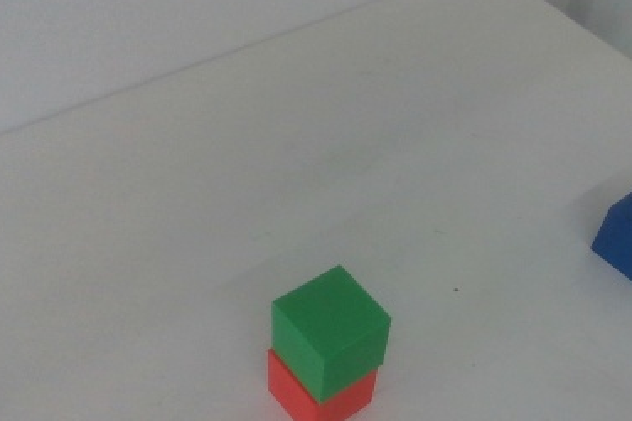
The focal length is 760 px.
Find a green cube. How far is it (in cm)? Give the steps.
Pixel: (329, 320)
Edge pixels: (283, 361), (375, 301)
Size in the image = √((375 − 283)² + (361 − 301)²) = 110 px
Real size ≈ 6.7 cm
Depth = focal length × real size ÷ size in the image = 760 × 6.7 ÷ 110 = 46.3 cm
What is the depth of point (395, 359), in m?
0.546
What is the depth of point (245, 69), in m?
0.739
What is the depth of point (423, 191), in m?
0.657
